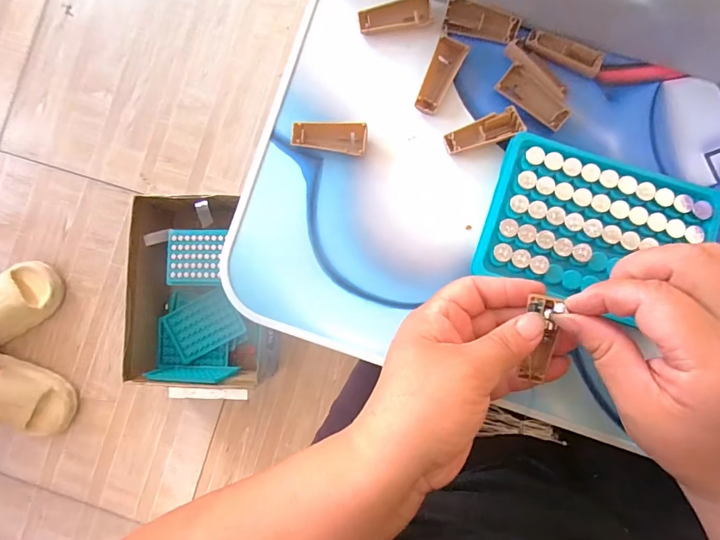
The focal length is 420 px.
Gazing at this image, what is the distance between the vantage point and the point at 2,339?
0.815m

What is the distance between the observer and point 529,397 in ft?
0.918

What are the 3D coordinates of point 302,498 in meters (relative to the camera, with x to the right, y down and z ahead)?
(-0.027, 0.109, 0.200)

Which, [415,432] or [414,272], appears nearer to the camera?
[415,432]

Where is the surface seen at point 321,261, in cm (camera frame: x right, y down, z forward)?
(-2.5, -0.6, 28.1)

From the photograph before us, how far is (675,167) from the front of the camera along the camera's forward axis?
26.8 cm

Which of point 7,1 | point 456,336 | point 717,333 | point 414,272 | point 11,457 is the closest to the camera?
point 717,333

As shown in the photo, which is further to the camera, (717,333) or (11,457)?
(11,457)

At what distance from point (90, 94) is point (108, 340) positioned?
1.658 ft

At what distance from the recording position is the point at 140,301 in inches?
28.43

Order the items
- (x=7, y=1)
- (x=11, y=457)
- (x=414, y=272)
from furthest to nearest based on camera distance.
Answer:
(x=7, y=1)
(x=11, y=457)
(x=414, y=272)

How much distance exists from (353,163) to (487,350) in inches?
5.87

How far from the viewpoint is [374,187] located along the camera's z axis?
281mm

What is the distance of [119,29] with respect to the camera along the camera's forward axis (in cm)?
87.7

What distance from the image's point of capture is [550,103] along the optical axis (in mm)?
270

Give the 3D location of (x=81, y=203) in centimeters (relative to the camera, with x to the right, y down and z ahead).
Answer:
(-55.6, -13.3, 85.6)

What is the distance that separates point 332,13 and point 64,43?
88.8 cm

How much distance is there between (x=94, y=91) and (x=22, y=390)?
23.67 inches

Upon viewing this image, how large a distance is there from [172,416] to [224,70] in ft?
2.242

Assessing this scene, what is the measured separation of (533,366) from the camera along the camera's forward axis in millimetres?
238

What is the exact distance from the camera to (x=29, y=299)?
79.7cm
